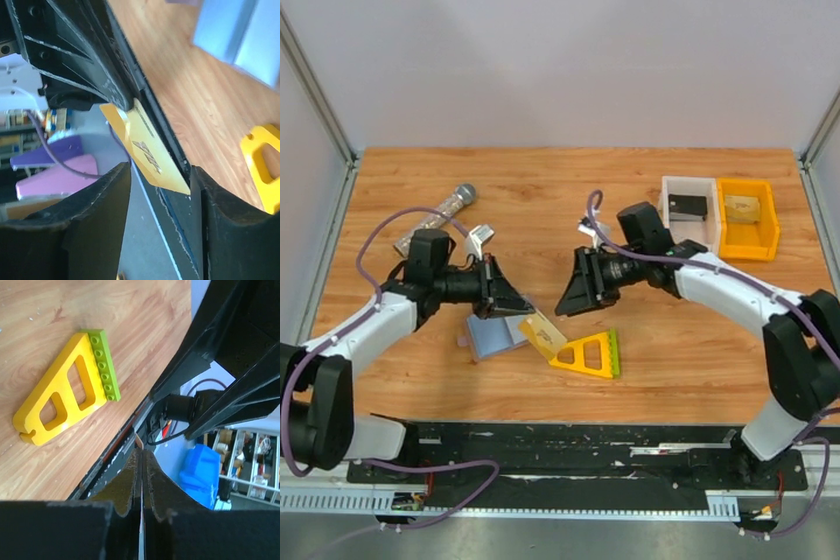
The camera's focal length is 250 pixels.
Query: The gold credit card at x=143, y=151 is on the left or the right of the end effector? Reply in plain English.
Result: Left, I think.
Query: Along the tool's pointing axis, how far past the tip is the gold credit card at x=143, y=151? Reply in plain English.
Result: Approx. 0.031 m.
